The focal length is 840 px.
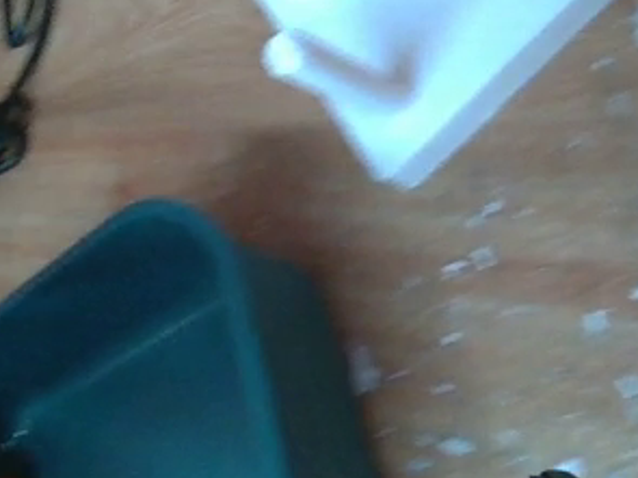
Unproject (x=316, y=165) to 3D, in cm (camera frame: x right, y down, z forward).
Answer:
(-0.1, -2.9, 33.0)

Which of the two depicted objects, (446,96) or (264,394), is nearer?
(264,394)

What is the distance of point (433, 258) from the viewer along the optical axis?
29.0 centimetres

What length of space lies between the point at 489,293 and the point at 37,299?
6.99 inches

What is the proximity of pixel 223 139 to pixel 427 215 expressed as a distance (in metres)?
0.113

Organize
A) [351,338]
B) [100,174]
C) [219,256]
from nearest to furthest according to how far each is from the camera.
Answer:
1. [219,256]
2. [351,338]
3. [100,174]

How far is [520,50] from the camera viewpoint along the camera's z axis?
26.6cm

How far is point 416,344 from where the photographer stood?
0.288 metres

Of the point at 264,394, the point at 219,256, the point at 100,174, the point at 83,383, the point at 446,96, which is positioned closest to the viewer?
the point at 264,394

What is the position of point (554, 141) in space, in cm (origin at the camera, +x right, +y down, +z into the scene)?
(7.3, -3.0, 27.0)

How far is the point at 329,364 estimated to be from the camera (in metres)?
0.286

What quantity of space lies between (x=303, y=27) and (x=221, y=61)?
64 mm

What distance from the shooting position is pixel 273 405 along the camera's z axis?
0.239 m

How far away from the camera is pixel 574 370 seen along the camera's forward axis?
0.253 m

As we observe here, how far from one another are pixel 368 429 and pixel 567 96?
0.417 ft

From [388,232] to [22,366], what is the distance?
190 mm

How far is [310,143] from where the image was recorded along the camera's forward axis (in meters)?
0.335

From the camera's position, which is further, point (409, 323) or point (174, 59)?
point (174, 59)

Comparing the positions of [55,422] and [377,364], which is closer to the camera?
[377,364]

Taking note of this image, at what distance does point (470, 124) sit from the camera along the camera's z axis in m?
0.284

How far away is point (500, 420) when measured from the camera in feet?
0.867

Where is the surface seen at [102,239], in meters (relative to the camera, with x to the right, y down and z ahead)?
(-0.080, 0.000, 0.303)

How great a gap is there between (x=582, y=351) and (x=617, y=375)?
0.012 meters
